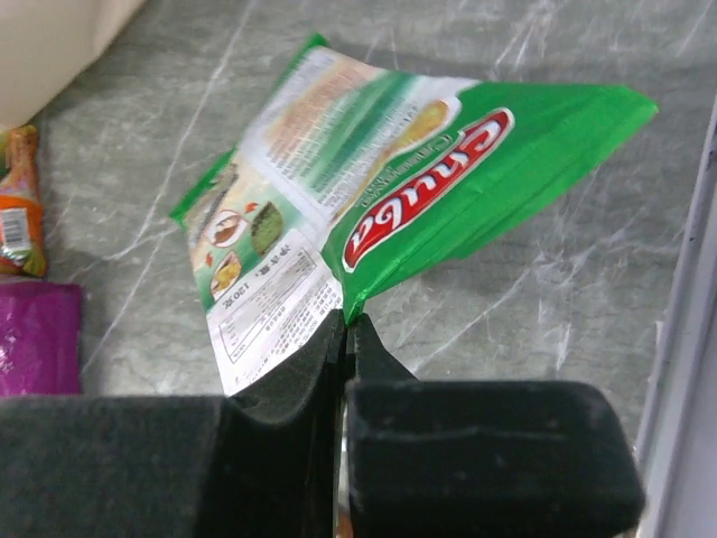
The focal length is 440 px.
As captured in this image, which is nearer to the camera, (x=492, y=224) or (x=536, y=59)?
(x=492, y=224)

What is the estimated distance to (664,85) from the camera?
11.73 inches

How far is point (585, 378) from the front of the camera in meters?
0.30

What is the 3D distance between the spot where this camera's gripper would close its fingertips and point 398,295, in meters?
0.18

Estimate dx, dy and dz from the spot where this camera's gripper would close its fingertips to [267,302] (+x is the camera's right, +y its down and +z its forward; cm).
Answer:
(-5.2, 0.3, 9.2)

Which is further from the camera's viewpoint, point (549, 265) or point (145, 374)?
point (145, 374)

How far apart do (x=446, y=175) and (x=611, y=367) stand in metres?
0.22

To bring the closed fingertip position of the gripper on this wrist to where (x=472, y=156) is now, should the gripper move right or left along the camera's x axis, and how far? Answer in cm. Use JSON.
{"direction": "right", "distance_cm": 4.1}

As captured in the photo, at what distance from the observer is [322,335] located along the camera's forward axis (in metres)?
0.12

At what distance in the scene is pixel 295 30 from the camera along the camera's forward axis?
351 mm

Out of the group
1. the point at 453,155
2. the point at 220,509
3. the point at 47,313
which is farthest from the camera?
the point at 47,313

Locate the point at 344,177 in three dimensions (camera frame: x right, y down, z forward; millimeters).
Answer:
(-12, -49, 243)

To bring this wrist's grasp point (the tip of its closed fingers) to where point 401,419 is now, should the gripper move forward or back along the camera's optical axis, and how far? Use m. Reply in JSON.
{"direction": "back", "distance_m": 0.117}

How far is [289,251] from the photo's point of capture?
0.818 feet

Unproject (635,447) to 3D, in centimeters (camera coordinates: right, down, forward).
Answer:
(18.0, 12.2, 29.2)

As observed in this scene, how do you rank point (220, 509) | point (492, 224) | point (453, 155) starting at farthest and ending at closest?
point (453, 155)
point (492, 224)
point (220, 509)

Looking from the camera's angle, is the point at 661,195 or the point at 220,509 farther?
the point at 661,195

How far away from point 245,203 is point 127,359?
0.617 feet

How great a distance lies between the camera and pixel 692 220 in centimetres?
29.3

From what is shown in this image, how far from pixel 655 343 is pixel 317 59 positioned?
306 millimetres

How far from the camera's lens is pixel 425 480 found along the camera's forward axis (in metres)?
0.03

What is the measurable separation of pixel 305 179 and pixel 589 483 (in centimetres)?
24.8

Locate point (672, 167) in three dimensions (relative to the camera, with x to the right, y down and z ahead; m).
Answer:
(0.207, -0.066, 0.295)

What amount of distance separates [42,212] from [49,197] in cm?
1.5

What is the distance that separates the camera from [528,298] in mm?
308

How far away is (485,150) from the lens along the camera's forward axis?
0.16 meters

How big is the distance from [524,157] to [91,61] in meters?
0.37
